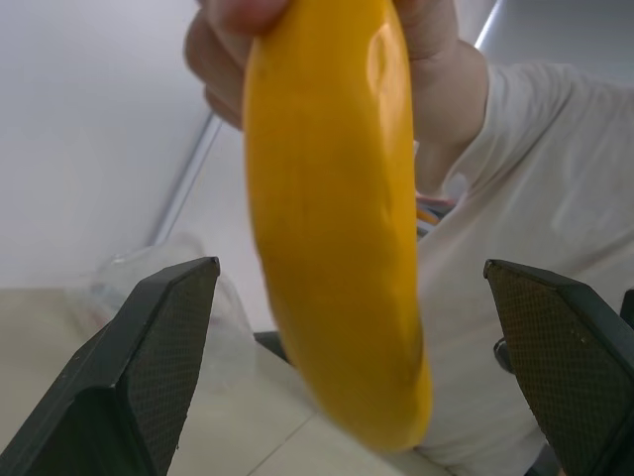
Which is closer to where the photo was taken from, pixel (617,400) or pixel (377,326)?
Pixel (617,400)
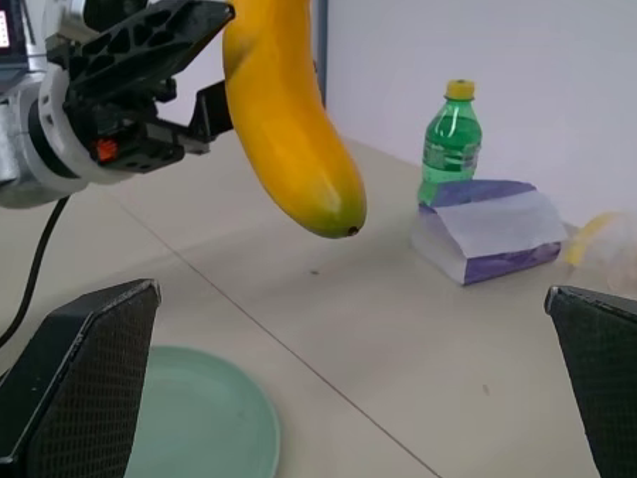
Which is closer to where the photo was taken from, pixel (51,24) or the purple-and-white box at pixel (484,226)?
Pixel (51,24)
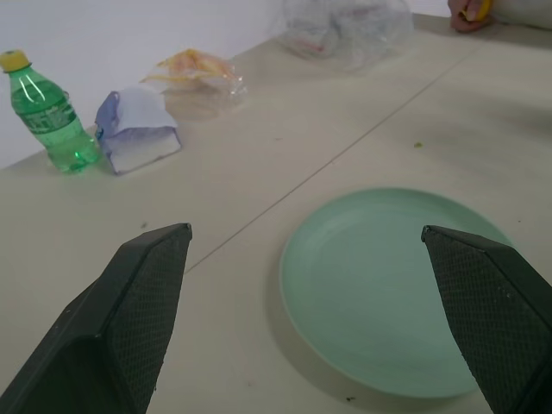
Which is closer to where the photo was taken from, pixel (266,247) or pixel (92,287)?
Pixel (92,287)
